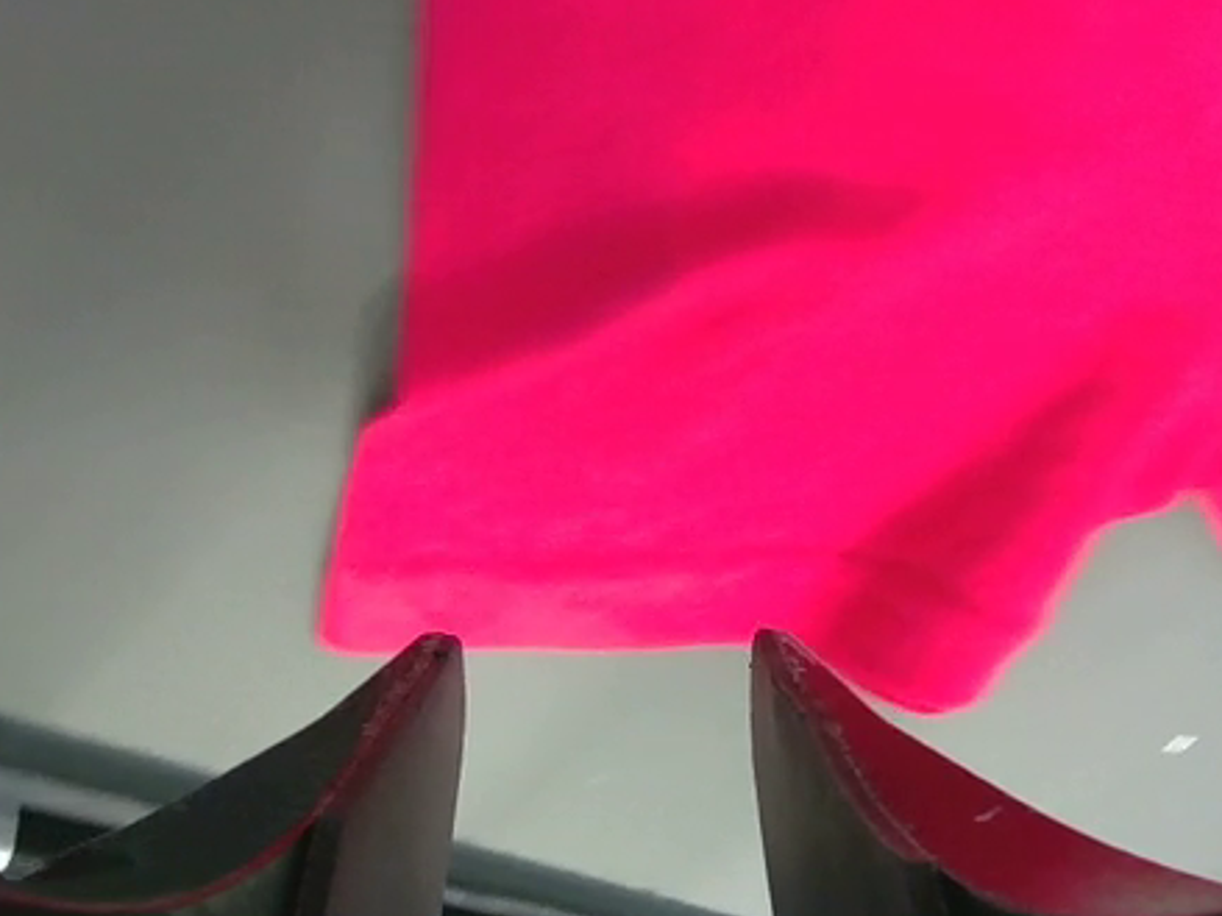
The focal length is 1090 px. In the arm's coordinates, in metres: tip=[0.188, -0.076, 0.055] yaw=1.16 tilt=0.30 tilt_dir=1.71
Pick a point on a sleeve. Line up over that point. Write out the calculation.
Sleeve: at (666, 485)
Going straight down, the gripper lands at: (532, 443)
Error right in the picture: about 0.024 m
Error up in the picture: about -0.015 m
Picture right, in the arm's axes = (cos(yaw), sin(yaw)) = (cos(1.16), sin(1.16)) = (0.399, 0.917)
Picture up, in the arm's axes = (-sin(yaw), cos(yaw)) = (-0.917, 0.399)
Move = error right * picture right + error up * picture up = 0.024 * (0.399, 0.917) + (-0.015) * (-0.917, 0.399) = (0.023, 0.016) m
Goal = tip + move = (0.188, -0.076) + (0.023, 0.016) = (0.211, -0.060) m
Distance to move = sqrt(0.023^2 + 0.016^2) = 0.028 m
Already lined up (within 0.02 m)? 0.028 >= 0.02, so no
